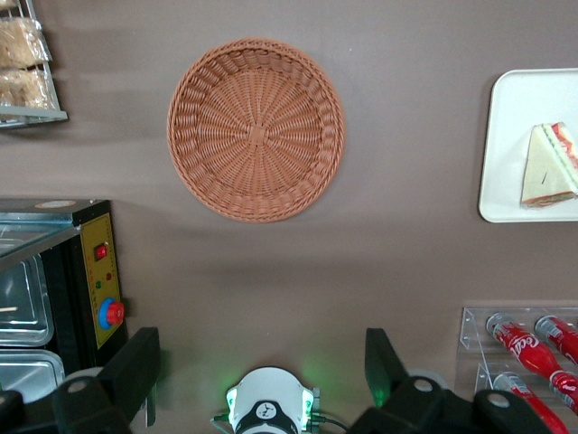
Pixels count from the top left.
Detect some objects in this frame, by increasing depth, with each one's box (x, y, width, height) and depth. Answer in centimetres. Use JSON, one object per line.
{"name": "plastic wrapped bread", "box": [0, 17, 50, 52], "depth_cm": 54.9}
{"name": "plastic wrapped bread", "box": [0, 70, 56, 39], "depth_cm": 56.5}
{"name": "sandwich", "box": [521, 122, 57, 86], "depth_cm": 57.8}
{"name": "red soda bottle", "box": [486, 313, 76, 67], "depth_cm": 59.0}
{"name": "white rectangular plate", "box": [480, 69, 98, 153], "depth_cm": 60.2}
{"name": "clear plastic tray", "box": [0, 255, 53, 92], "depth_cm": 60.8}
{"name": "round wicker basket", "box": [167, 39, 177, 183], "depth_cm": 60.8}
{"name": "clear plastic tray", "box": [0, 350, 64, 53], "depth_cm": 61.4}
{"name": "red soda bottle", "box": [535, 316, 43, 48], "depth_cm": 68.4}
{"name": "clear plastic tray", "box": [454, 307, 124, 126], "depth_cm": 73.4}

